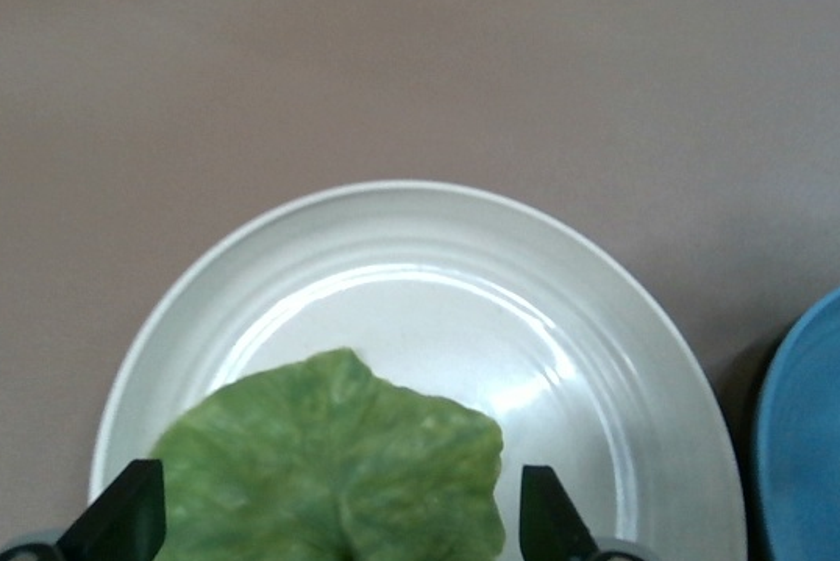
* **the beige plate at (423, 260) vertical alignment error from the gripper's centerline, hand camera:** 6 centimeters up
* **the beige plate at (423, 260) left-right relation to gripper:** Right
* **forward reach from the fingertips to the beige plate at (423, 260):** 7 centimeters
* **the lettuce at (328, 489) depth (from camera):** 17 centimeters
